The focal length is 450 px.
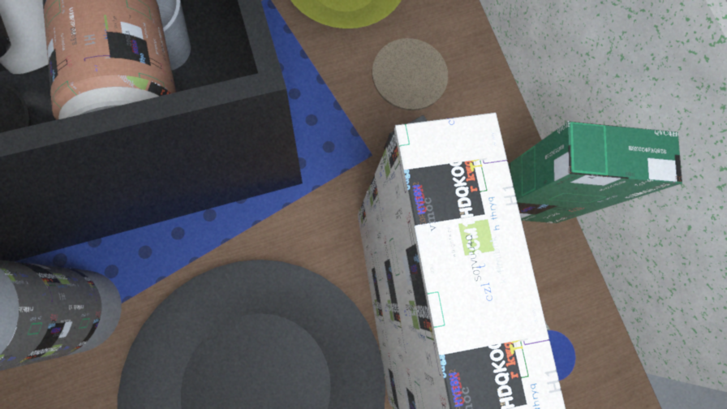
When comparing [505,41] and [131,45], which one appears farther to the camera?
[505,41]

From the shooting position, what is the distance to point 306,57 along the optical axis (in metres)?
0.50

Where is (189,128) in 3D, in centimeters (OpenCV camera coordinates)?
(-10.3, -4.5, 26.9)

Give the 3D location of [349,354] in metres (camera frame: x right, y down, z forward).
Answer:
(-0.014, 0.143, 0.432)

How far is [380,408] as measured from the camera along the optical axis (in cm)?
42.1

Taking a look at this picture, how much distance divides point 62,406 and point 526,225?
18.98 inches

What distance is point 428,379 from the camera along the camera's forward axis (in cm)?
23.7

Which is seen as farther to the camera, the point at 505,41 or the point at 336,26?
the point at 505,41

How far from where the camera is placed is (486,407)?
20.3cm

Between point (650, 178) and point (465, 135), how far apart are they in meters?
0.17

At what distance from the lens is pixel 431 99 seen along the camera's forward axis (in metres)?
0.50

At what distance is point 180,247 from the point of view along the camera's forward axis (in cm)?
44.8

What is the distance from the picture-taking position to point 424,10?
52.6 centimetres

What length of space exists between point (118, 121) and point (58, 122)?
31 millimetres

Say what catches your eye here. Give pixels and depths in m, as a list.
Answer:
- box (453, 273): 0.214 m
- jar (105, 54): 0.302 m
- coaster (410, 74): 0.504 m

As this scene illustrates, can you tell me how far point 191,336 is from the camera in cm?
42.6

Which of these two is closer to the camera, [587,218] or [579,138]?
[579,138]

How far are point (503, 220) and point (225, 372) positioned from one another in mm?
322
